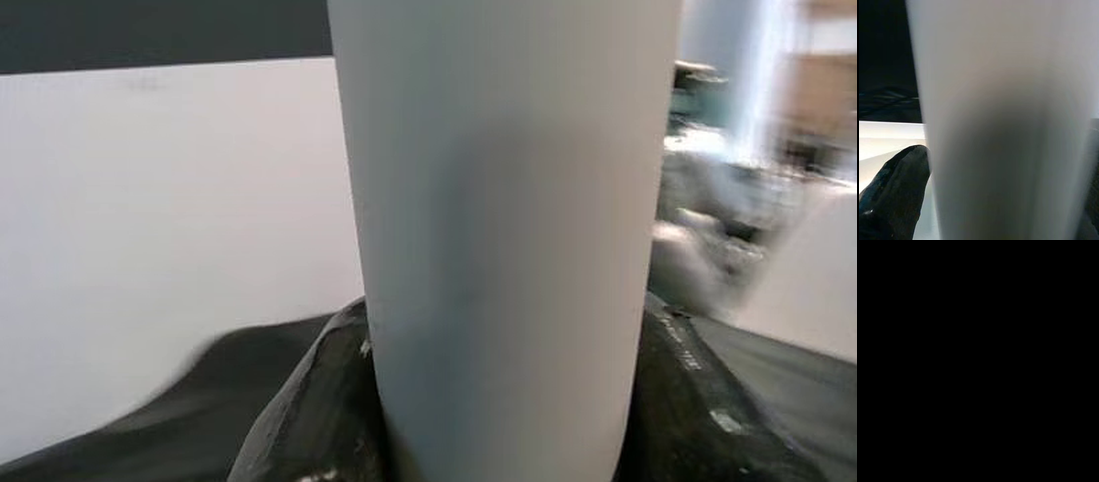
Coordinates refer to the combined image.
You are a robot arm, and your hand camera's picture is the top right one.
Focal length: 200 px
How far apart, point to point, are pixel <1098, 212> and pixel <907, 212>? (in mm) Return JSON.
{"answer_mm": 66}

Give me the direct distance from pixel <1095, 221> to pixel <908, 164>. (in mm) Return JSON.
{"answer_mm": 69}

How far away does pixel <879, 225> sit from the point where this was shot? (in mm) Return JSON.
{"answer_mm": 58}

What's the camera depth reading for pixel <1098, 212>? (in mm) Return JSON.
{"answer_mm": 72}

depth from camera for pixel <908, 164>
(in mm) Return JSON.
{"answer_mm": 70}

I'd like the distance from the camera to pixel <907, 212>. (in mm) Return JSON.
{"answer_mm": 69}

